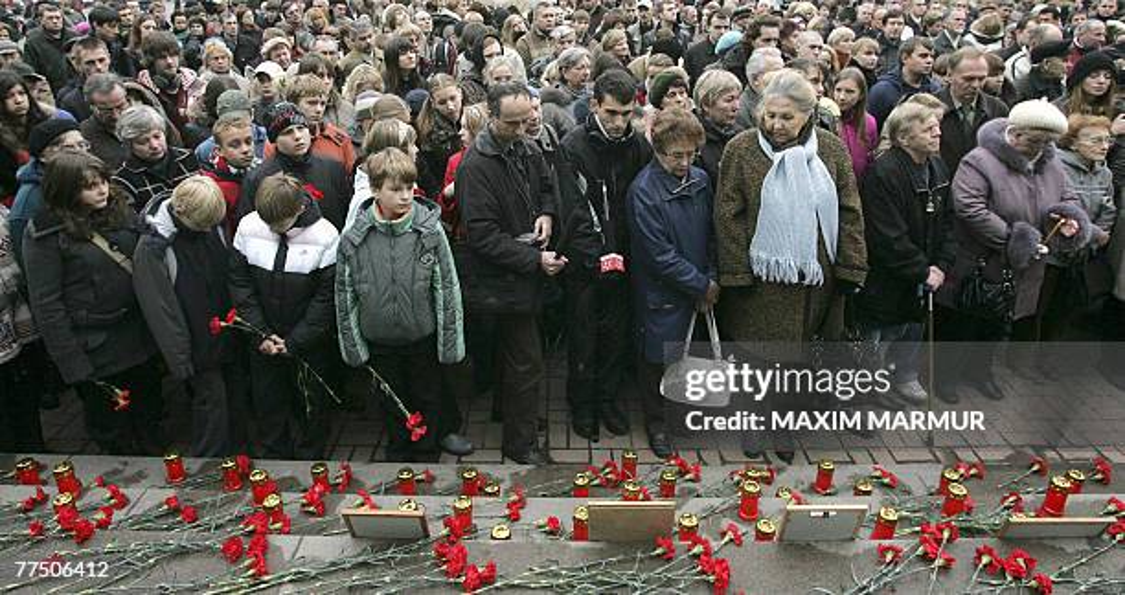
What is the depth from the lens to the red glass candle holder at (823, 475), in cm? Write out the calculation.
Opposite edges: (828, 460), (821, 495)
Actual span across the view ≈ 16.3 cm
Span in pixels = √((828 - 821)² + (495 - 460)²) = 36 px
Focal length ≈ 870 px
Distance = focal length × actual span / span in pixels = 870 × 16.3 / 36 = 393.9 cm
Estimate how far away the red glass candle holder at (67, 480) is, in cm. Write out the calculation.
Opposite edges: (59, 463), (76, 499)
Actual span across the view ≈ 17.5 cm
Span in pixels = √((76 - 59)² + (499 - 463)²) = 40 px
Distance = focal length × actual span / span in pixels = 870 × 17.5 / 40 = 380.6 cm
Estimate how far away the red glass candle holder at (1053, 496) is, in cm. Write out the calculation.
Opposite edges: (1064, 475), (1048, 517)
Actual span across the view ≈ 17.4 cm
Span in pixels = √((1064 - 1048)² + (517 - 475)²) = 45 px
Distance = focal length × actual span / span in pixels = 870 × 17.4 / 45 = 336.4 cm
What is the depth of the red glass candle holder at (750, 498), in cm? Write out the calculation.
Opposite edges: (751, 480), (747, 521)
Actual span across the view ≈ 17.4 cm
Span in pixels = √((751 - 747)² + (521 - 480)²) = 41 px
Distance = focal length × actual span / span in pixels = 870 × 17.4 / 41 = 369.2 cm
